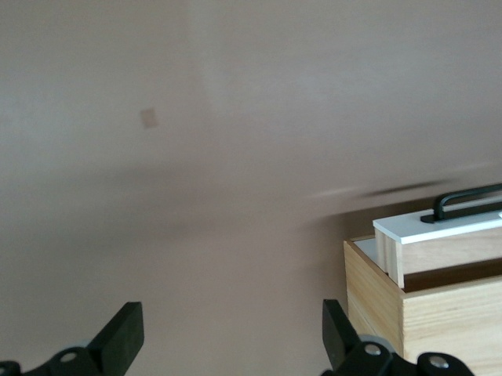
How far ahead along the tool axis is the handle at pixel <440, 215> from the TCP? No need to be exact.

approx. 10 in

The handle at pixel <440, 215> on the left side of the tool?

no

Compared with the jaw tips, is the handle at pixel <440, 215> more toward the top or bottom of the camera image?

top

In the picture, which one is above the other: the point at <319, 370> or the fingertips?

the fingertips

